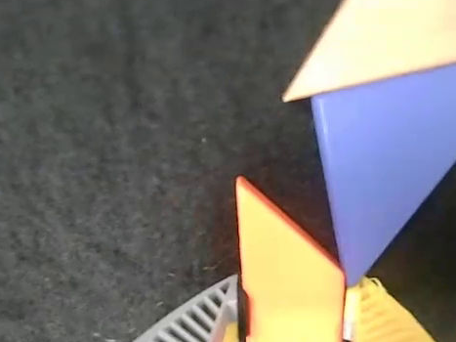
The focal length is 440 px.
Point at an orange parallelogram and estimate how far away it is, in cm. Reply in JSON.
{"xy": [291, 315], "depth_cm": 10.4}
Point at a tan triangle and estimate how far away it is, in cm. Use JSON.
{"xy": [395, 37], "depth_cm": 8.6}
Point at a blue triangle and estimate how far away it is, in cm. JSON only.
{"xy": [405, 140], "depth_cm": 9.0}
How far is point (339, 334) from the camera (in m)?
0.106
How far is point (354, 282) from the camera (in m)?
0.103
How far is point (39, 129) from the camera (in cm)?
9.5
